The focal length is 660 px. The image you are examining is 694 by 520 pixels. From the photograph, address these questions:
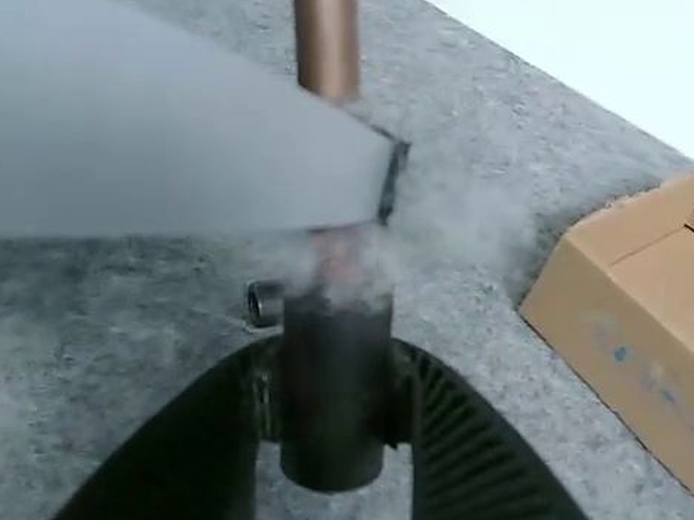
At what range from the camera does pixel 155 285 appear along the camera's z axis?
260mm

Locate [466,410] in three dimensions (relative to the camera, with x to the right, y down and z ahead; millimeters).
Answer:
(19, 24, 105)

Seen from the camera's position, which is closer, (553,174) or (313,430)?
(313,430)

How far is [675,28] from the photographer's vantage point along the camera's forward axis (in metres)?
0.402

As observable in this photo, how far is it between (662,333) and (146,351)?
0.184 meters

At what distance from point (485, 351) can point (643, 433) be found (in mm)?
67

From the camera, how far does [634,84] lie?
0.433m

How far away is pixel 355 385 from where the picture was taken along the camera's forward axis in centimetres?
11.2

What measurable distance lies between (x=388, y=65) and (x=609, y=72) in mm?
152

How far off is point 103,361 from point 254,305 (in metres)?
0.054

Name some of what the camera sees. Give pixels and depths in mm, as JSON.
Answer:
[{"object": "dark sleeve", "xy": [333, 382], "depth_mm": 111}]

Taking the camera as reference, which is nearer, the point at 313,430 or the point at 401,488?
the point at 313,430

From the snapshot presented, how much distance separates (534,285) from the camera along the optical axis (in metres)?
0.279

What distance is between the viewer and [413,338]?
269 mm

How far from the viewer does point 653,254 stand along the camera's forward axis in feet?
1.121

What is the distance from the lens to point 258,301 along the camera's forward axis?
0.249m

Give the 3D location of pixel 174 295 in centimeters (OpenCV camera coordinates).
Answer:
(-6.6, 1.3, 25.9)

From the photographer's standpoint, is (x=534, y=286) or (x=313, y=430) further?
(x=534, y=286)
